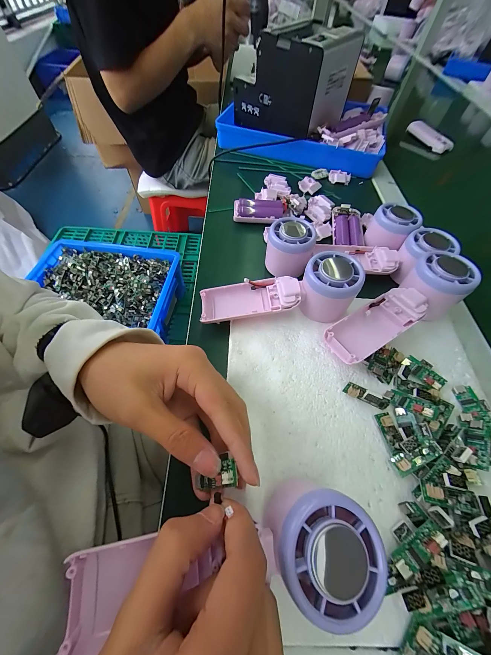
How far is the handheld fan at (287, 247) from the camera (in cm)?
29.8
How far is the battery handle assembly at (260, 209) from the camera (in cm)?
37.0
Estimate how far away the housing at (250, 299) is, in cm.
26.2
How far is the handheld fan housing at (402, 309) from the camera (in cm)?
24.4
